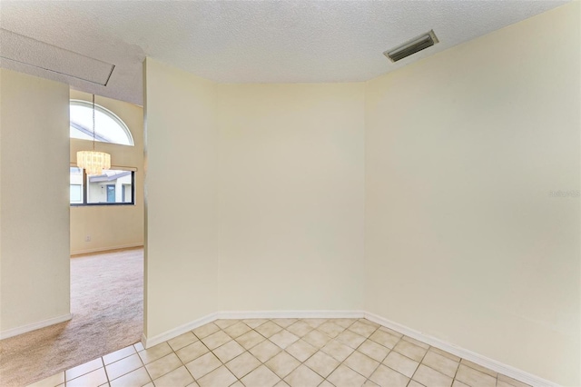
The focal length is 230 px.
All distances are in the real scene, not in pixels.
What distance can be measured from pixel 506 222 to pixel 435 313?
961 millimetres

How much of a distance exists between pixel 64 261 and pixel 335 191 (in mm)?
2982

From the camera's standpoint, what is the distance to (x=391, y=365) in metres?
1.78

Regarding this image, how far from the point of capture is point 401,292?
2215 mm

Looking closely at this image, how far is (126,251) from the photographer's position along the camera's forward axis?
534 cm

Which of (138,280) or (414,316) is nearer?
(414,316)

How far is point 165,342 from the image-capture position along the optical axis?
2.08 m

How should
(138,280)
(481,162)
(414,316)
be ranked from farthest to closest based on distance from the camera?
(138,280)
(414,316)
(481,162)

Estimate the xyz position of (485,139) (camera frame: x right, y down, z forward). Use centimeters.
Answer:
(151, -42, 177)

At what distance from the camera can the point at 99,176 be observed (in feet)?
17.9

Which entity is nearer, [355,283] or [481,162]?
[481,162]

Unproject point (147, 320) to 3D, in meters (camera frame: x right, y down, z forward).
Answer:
(-1.26, 1.12, 2.01)

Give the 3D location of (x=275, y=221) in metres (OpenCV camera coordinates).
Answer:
(-0.16, 0.30, 2.49)

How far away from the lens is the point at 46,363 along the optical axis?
5.88 ft

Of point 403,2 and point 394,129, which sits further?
point 394,129

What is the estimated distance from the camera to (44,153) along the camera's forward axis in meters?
2.32

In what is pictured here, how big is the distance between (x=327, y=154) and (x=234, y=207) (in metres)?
1.16

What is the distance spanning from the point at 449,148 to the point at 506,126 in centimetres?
37

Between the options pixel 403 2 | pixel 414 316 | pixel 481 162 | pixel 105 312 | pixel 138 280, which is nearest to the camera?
pixel 403 2

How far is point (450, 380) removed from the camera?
5.37 ft

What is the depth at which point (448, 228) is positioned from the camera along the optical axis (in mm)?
1952

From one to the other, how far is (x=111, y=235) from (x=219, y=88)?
506cm

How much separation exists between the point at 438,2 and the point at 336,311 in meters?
2.74
